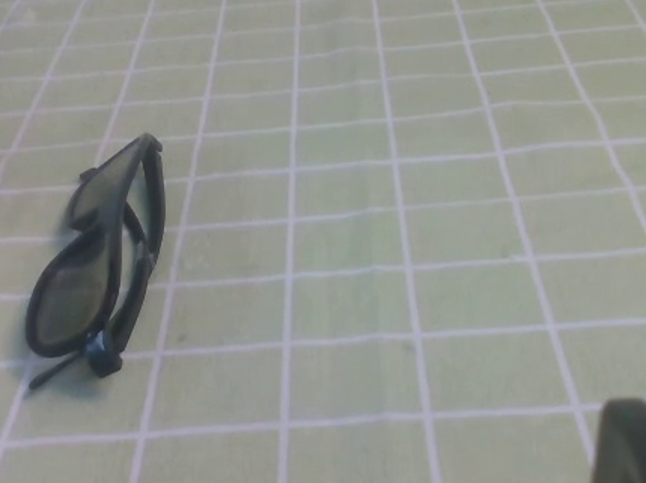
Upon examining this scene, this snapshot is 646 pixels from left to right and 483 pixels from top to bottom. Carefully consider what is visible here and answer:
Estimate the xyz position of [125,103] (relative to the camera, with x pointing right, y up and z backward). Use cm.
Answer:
(-11.1, 7.7, -52.0)

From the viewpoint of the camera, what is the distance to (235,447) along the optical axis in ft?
0.999

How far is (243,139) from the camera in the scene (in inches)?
18.69

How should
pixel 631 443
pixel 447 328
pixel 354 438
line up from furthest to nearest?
pixel 447 328 > pixel 354 438 > pixel 631 443

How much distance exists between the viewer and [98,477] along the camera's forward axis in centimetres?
29.9

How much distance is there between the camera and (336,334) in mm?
346

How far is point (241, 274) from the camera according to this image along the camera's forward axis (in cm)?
38.2

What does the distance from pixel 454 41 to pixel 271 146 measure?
0.476 feet

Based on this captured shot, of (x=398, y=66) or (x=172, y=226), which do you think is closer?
(x=172, y=226)

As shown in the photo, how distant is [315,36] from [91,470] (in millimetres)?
340

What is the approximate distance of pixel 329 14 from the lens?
592 millimetres

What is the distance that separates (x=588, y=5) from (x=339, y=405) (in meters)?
0.356

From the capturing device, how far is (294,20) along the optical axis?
59.1 centimetres

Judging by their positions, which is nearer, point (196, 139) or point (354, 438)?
point (354, 438)

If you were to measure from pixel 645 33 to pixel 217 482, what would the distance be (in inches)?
14.76

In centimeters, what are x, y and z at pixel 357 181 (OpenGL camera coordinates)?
(1.6, 2.8, -43.3)

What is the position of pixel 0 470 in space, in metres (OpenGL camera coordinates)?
(-0.109, -0.078, -0.306)

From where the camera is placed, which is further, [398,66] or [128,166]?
[398,66]

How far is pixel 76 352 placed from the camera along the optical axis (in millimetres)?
344

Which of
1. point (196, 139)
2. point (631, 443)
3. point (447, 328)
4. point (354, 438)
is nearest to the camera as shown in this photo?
point (631, 443)

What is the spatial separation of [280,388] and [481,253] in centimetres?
10.9

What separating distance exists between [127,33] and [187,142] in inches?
6.15

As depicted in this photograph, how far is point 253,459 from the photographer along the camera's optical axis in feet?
0.983
